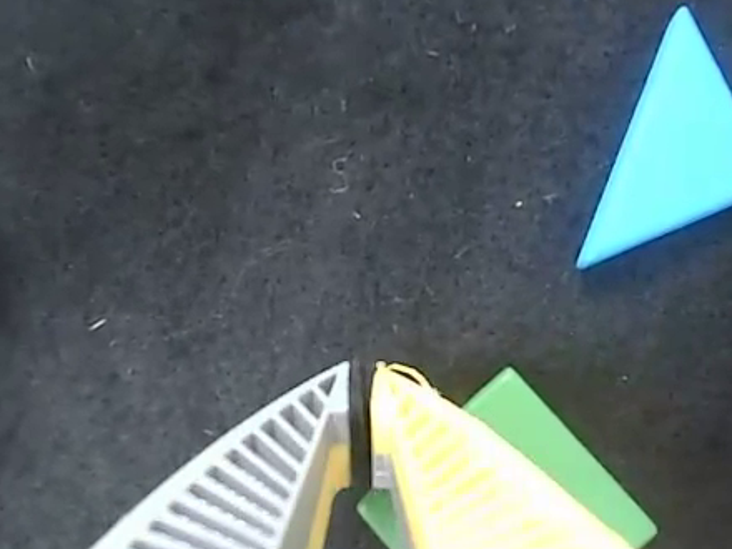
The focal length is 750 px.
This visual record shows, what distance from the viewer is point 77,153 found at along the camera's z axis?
5.63 inches

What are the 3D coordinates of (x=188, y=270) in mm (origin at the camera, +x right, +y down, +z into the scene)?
(-32, -1, 139)

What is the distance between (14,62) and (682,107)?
120mm

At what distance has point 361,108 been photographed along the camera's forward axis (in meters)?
0.136

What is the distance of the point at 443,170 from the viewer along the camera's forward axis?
0.439ft

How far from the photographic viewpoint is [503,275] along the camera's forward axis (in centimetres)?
13.1

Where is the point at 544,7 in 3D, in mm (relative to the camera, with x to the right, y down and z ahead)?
(32, -48, 134)

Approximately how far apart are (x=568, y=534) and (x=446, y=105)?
7.7 centimetres

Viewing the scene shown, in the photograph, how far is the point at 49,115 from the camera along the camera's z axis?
5.67 inches

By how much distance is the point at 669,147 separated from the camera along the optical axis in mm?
121

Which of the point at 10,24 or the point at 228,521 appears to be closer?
the point at 228,521

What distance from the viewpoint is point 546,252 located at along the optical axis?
0.131 metres

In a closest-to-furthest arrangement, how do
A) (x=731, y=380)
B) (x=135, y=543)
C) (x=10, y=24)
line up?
(x=135, y=543)
(x=731, y=380)
(x=10, y=24)

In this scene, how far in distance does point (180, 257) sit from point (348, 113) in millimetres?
40

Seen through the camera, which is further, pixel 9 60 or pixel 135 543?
pixel 9 60

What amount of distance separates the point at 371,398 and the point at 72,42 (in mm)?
87

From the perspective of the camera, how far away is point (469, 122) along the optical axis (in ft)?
0.440

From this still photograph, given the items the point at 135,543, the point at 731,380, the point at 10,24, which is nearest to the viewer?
the point at 135,543

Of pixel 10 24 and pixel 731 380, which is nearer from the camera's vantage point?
pixel 731 380

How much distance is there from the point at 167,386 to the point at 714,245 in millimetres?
99

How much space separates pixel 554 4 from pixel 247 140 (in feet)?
0.198

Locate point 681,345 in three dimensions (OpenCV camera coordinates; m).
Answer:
(0.054, 0.012, 0.127)

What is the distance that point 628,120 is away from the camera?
13.1cm
